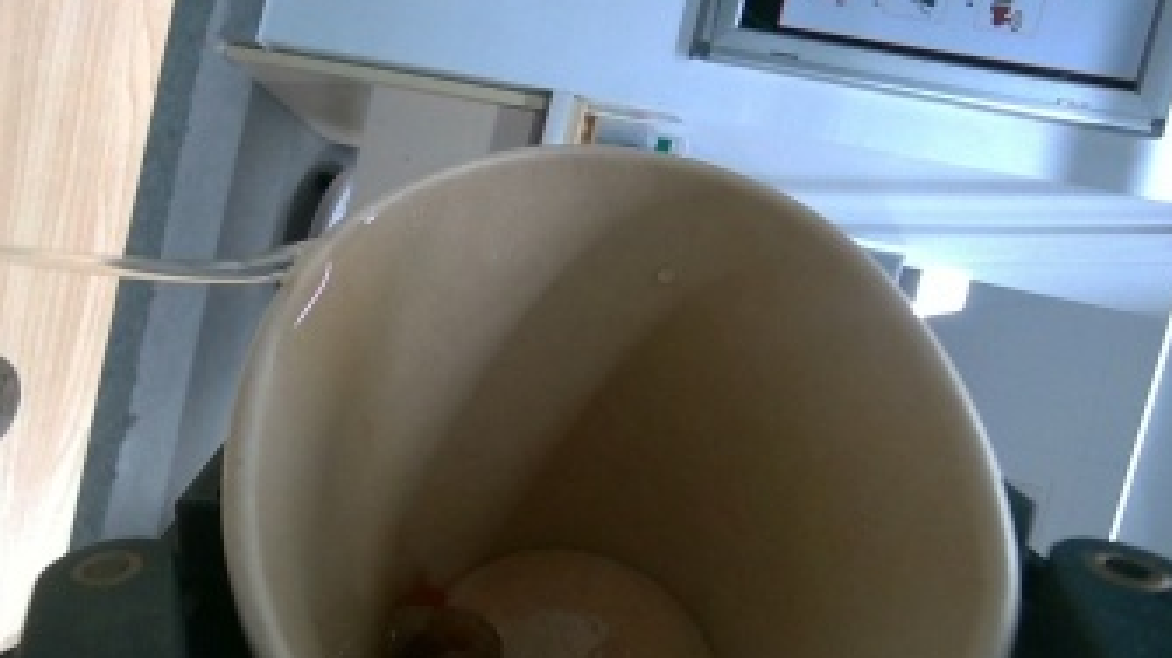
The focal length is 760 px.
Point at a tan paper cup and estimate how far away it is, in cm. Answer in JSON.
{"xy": [603, 414], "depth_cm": 13.6}
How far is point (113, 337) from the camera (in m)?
1.38
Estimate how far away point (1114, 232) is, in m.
1.47
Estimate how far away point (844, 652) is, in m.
0.09
